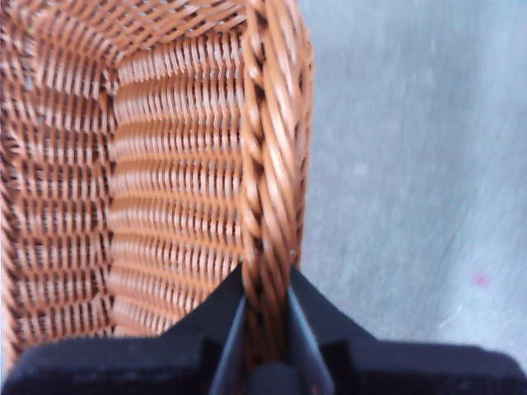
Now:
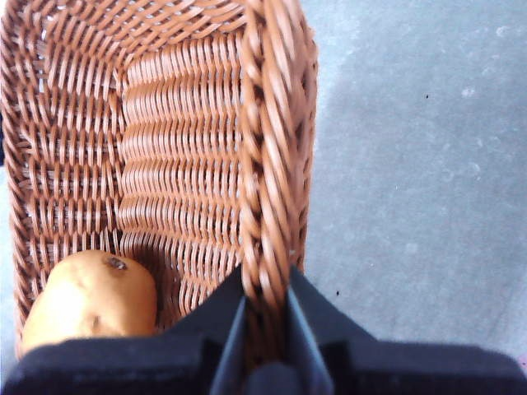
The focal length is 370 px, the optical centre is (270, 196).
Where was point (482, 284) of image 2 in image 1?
[436, 202]
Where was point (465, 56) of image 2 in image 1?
out of view
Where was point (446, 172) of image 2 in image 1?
[396, 82]
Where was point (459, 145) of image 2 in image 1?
[409, 50]
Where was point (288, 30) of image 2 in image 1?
moved
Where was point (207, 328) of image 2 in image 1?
on the gripper
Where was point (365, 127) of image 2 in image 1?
hidden
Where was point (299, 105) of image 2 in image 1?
moved
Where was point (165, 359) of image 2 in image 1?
on the gripper
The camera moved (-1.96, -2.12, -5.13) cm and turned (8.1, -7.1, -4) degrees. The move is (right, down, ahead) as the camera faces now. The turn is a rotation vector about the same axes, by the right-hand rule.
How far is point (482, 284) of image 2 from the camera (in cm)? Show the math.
Match in image 1: (436, 202)
Lens distortion: small
With the camera's turn undone = (436, 202) rotated by (-8.1, 7.1, 4) degrees = (495, 271)
Disparity in x = 495 − 482 = 13 px
Pixels from centre = 495 − 270 = 225 px
Depth = (focal length × move right − pixels from centre × move ahead) ÷ disparity = (370 × (-1.96) − 225 × (-5.13)) ÷ 13 = (-725.2 − (-1154.25)) ÷ 13 = 429.05 ÷ 13 = 33.0 cm
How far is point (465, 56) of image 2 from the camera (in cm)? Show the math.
Match in image 1: out of view, so can't triangulate
Estimated depth ≈ 42.0 cm
